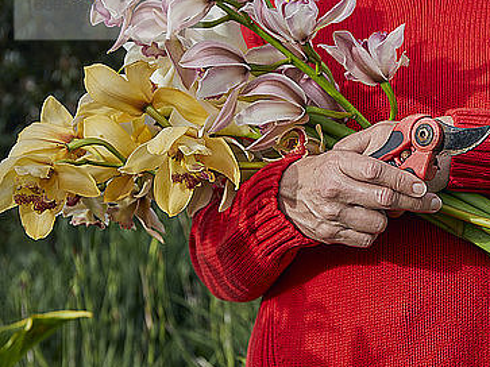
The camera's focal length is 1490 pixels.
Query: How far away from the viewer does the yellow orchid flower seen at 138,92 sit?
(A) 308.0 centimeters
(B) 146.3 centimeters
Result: (B)
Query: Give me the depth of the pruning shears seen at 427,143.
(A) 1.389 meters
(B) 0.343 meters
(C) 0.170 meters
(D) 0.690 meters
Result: (A)
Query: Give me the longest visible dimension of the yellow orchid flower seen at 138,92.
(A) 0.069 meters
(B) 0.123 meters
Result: (B)
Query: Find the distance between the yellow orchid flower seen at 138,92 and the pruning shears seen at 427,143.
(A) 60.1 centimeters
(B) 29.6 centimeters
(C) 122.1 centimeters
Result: (B)
